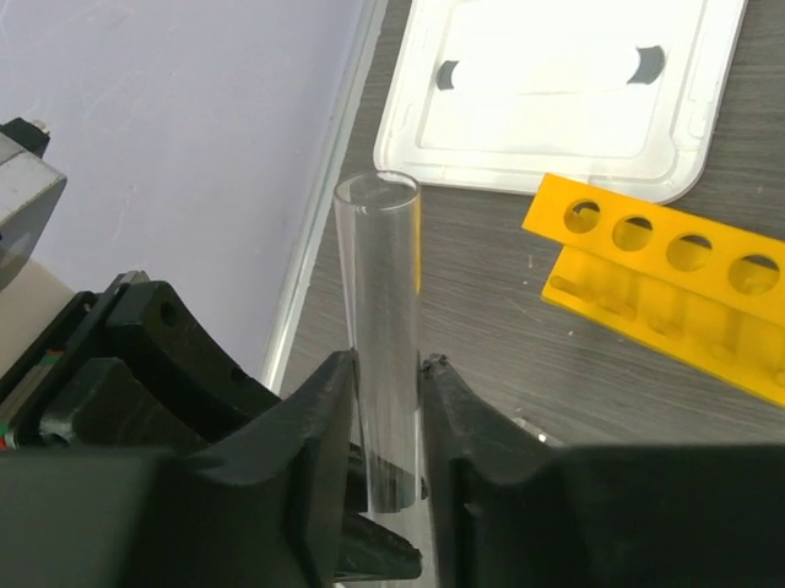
Find: distance between gripper tips and the white lid located at (558, 86).
Approximately 37.3 cm.

How far is it from the fingertips to the yellow rack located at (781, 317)?
About 21.7 cm.

